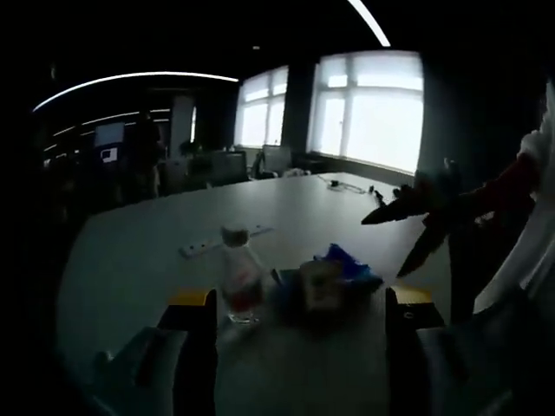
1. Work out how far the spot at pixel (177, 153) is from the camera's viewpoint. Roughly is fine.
4.4 m
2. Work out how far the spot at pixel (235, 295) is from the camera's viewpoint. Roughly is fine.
0.2 m
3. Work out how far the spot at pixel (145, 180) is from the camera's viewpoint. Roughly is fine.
1.8 m
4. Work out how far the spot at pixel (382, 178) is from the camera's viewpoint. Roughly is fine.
2.2 m
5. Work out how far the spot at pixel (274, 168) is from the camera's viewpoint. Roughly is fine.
2.3 m
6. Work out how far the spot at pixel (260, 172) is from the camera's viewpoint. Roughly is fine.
2.4 m
